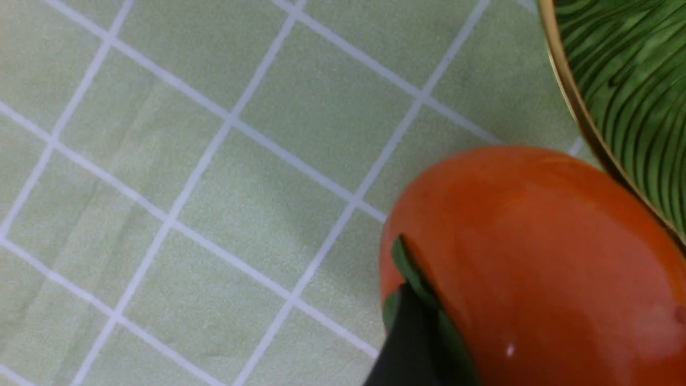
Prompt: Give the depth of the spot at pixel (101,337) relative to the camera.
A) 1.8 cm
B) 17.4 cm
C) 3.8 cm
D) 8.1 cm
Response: B

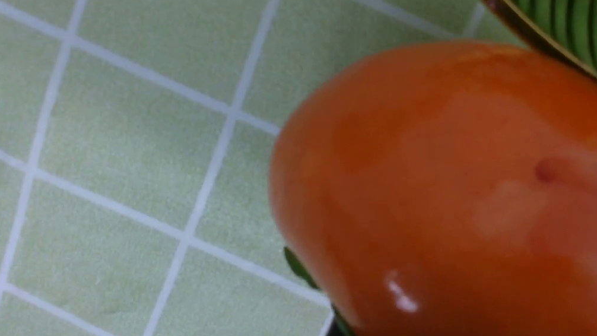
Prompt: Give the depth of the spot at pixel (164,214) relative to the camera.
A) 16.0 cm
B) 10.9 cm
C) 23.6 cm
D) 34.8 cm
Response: A

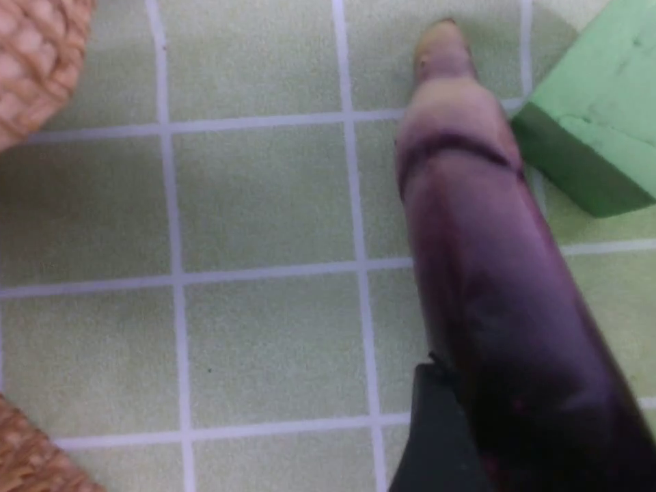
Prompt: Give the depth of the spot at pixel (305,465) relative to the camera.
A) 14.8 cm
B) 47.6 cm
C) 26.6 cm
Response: A

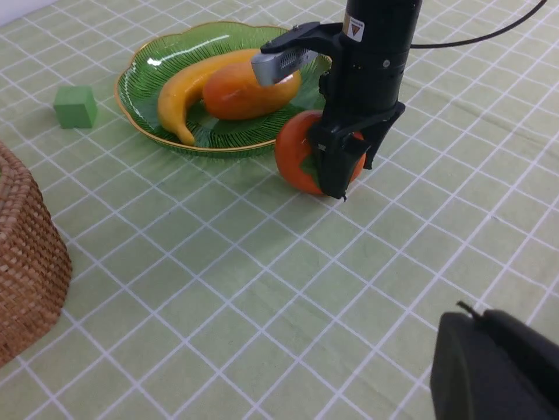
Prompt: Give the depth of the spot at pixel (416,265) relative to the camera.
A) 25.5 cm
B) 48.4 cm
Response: B

